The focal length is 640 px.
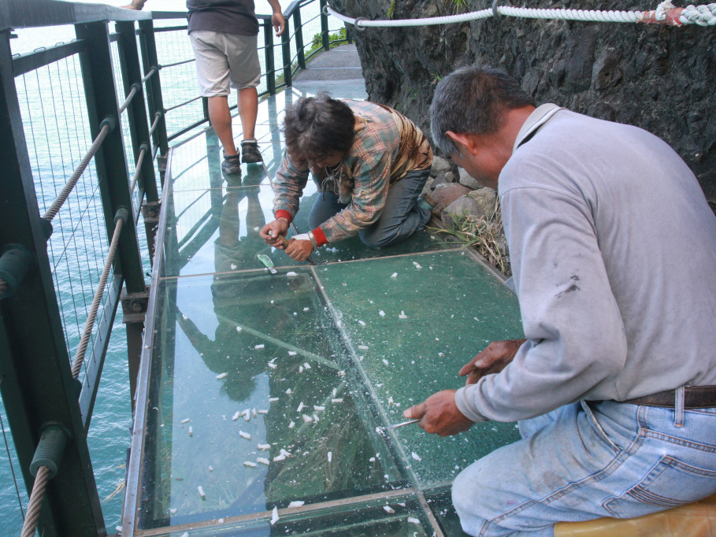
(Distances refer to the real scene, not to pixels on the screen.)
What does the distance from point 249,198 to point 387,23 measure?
1.53 metres

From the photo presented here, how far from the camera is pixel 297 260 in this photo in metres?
3.20

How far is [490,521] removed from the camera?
1598 millimetres

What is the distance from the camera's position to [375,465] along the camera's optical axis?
1942mm

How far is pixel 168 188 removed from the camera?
4.66 metres

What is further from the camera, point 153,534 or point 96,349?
point 96,349

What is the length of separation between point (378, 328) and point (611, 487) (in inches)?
53.5

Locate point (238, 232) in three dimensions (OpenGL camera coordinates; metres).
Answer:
(-0.71, 0.21, -3.79)

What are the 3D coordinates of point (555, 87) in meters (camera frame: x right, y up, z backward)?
(0.97, 0.88, -3.16)

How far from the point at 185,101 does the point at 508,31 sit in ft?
13.6

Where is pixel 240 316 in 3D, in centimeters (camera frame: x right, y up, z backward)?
(-51, -21, -281)

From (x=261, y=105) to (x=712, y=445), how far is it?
24.4 ft

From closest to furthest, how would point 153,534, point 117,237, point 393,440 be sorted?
point 153,534 → point 393,440 → point 117,237

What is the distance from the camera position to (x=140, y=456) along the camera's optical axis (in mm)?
1973

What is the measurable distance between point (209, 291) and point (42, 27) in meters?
1.73

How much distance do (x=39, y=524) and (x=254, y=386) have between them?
34.5 inches

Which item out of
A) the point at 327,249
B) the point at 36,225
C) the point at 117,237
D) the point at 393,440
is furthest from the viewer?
the point at 327,249

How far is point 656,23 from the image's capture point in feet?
7.23

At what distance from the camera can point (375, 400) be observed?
2.22 meters

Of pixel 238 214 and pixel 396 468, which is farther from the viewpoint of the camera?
pixel 238 214

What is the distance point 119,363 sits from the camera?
325cm

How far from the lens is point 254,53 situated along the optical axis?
15.7ft

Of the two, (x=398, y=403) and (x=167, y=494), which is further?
(x=398, y=403)
